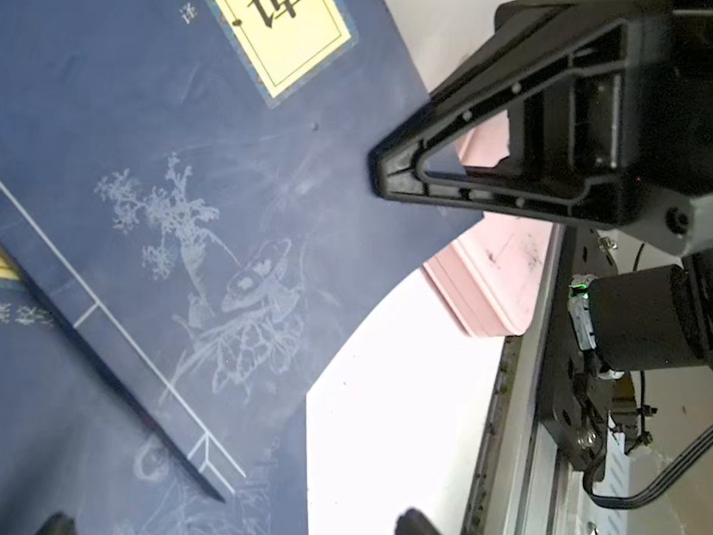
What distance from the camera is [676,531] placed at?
1.557 ft

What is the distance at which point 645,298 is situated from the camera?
388 millimetres

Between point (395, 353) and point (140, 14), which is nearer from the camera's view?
point (140, 14)

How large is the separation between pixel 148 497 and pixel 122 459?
0.013 m

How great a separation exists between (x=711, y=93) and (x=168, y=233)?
0.512ft

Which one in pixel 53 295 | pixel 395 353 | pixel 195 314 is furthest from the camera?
pixel 395 353

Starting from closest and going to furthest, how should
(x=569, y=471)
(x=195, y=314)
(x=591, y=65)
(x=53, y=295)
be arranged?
(x=53, y=295)
(x=195, y=314)
(x=591, y=65)
(x=569, y=471)

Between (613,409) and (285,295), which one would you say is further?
(613,409)

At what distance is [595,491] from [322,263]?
0.294 meters

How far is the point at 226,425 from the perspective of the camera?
155 mm

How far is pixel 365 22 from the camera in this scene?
16.9 centimetres

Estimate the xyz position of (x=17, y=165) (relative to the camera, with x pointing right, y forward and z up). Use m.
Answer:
(-0.086, 0.115, 0.024)

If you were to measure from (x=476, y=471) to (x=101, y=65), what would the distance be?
261 mm

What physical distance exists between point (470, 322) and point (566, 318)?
0.123 meters

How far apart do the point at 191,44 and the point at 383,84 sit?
0.066 metres

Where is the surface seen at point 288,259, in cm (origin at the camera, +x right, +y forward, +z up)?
(-2.3, 16.6, 0.3)

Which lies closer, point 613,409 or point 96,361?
point 96,361

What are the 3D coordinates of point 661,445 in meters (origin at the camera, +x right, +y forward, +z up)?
(0.238, 0.503, -0.134)

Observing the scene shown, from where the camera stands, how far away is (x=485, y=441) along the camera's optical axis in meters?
0.310

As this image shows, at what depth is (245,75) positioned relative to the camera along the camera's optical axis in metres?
0.149

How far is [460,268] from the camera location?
285 mm

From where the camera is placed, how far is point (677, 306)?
1.240 ft

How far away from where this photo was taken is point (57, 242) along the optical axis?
0.400 ft
